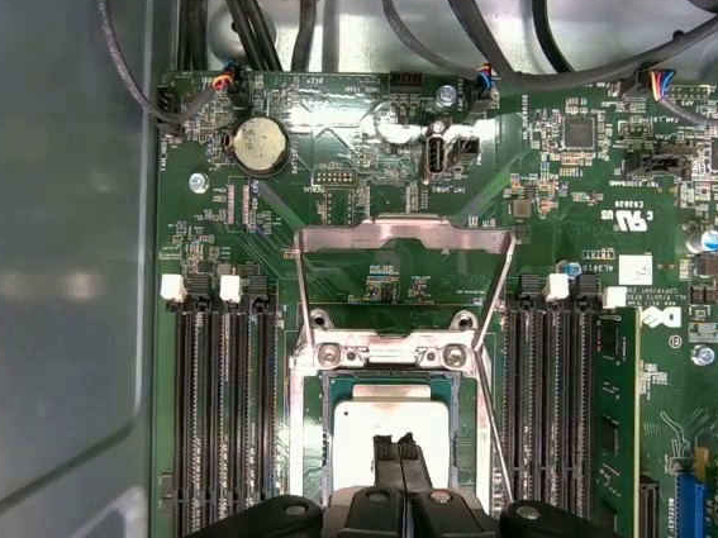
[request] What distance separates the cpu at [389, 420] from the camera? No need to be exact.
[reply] 18cm
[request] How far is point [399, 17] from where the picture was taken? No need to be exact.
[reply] 21cm
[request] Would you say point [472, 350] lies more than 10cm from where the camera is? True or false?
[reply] true
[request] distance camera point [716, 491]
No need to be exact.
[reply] 17cm
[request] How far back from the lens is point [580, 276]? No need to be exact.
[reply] 17cm
